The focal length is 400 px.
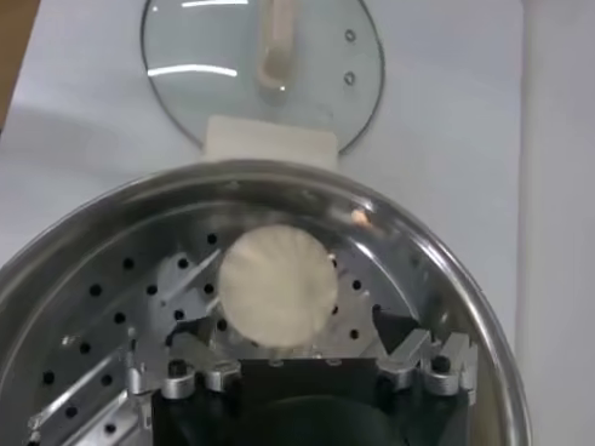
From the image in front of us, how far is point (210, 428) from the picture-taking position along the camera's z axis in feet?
0.421

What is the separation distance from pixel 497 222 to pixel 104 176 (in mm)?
463

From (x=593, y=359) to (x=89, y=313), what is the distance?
1.581ft

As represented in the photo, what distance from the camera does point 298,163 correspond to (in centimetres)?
21.5

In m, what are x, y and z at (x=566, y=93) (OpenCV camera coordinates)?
(0.334, -0.161, 0.514)

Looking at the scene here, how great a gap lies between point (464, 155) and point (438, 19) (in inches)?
7.43

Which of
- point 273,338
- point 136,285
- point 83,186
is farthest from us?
point 83,186

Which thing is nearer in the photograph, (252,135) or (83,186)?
(252,135)

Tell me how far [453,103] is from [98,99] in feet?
1.399

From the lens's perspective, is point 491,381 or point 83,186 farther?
point 83,186

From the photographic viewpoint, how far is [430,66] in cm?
52.7

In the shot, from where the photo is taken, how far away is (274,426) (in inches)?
5.06

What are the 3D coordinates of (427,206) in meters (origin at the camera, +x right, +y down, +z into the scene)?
(0.155, -0.019, 0.488)

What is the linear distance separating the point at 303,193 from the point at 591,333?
394 millimetres

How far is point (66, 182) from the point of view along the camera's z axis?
0.383m

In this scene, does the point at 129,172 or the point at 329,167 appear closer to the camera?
the point at 329,167

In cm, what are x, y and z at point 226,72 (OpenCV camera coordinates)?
(-8.1, -17.0, 44.9)

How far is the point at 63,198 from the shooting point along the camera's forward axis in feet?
1.247

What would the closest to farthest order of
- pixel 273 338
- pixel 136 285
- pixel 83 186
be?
pixel 273 338
pixel 136 285
pixel 83 186

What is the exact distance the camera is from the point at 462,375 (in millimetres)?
155

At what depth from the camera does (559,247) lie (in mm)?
484

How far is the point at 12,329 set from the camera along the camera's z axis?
201 millimetres

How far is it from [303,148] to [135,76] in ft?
0.929
